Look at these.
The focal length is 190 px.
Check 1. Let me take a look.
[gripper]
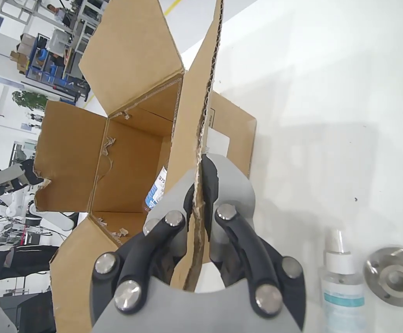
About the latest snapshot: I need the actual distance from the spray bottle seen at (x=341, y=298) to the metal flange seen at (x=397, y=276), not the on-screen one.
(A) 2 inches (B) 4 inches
A

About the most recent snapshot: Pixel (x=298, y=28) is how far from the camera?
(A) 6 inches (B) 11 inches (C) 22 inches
B

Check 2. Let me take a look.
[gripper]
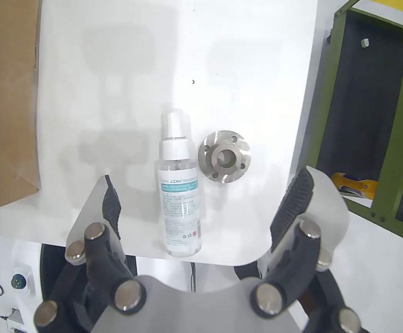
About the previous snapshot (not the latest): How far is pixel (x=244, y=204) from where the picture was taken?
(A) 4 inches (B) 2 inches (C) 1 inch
A

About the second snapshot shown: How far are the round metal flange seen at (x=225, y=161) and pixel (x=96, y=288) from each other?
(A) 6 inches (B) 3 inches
A

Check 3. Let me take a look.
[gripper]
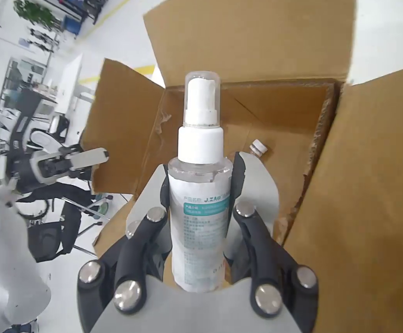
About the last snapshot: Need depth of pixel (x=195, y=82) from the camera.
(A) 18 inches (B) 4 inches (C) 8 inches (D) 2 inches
B

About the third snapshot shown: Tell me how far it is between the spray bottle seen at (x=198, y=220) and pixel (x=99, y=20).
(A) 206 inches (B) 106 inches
A

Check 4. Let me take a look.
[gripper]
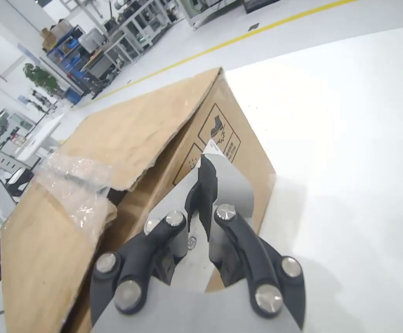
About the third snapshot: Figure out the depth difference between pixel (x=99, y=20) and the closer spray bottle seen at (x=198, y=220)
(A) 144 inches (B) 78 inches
A

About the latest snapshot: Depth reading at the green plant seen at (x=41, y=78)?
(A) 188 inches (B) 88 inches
A

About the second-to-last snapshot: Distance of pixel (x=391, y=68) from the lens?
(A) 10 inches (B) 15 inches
A

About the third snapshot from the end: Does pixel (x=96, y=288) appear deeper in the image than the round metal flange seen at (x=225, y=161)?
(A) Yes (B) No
B

